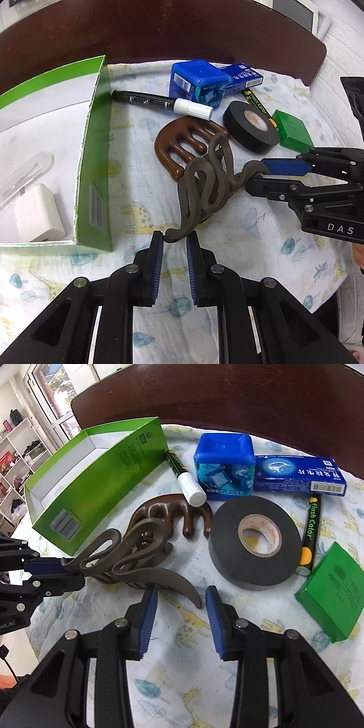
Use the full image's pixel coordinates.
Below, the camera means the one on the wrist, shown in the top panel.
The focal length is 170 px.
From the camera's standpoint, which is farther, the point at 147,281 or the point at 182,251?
the point at 182,251

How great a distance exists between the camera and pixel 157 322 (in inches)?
4.03

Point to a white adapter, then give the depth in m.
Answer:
(38, 213), 0.102 m

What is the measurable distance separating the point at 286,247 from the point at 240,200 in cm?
7.1

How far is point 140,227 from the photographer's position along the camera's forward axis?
0.450 ft

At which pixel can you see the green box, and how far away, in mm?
(94, 168), 109 mm

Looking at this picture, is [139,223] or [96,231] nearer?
[96,231]

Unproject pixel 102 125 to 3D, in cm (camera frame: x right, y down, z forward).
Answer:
(-7.4, -5.4, 14.4)

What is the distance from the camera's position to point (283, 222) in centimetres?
15.7

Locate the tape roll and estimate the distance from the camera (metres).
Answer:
[248, 132], 0.167 metres

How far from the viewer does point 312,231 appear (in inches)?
3.25

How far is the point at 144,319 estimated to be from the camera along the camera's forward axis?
10.2cm

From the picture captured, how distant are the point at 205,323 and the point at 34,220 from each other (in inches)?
6.44

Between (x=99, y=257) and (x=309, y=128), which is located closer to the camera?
(x=99, y=257)

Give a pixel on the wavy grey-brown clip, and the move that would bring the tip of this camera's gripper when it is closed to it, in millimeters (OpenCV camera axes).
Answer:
(206, 185), offset (22, -39, -1)

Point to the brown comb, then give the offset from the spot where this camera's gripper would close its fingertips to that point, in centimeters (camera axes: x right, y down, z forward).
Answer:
[175, 140], offset (-0.2, -8.3, 4.1)

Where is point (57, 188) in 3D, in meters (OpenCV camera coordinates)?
(-0.125, 0.005, 0.140)

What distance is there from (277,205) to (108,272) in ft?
0.583

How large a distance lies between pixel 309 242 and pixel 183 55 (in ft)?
1.044

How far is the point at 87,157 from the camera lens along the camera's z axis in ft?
0.311

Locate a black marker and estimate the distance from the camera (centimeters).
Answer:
[150, 99], 18.3 centimeters

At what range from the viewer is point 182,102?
172 mm

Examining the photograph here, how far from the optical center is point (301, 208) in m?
0.098
